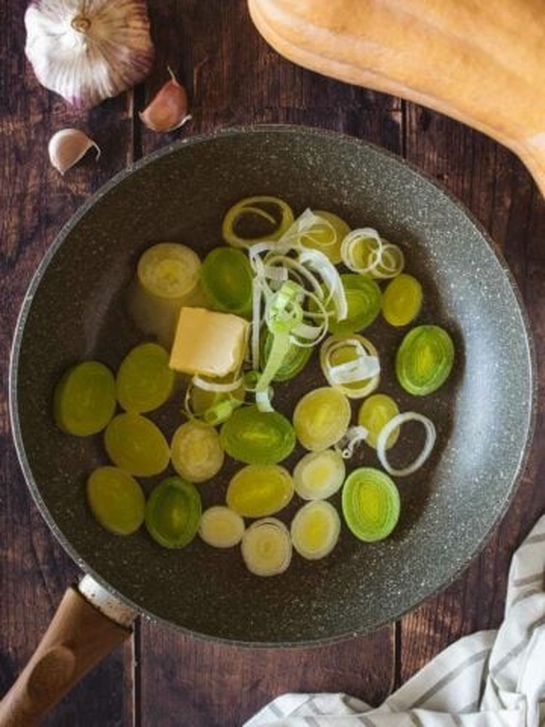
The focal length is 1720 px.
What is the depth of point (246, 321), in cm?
90.8
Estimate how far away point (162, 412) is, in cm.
92.4
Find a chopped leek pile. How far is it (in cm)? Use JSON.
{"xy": [247, 383], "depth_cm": 91.6}
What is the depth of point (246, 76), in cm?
92.0
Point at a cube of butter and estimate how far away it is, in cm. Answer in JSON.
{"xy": [208, 343], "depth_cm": 90.1}
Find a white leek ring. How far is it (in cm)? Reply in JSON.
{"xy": [392, 429], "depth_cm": 93.0}
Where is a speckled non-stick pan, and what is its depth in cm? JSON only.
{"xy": [456, 412], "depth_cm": 93.9}
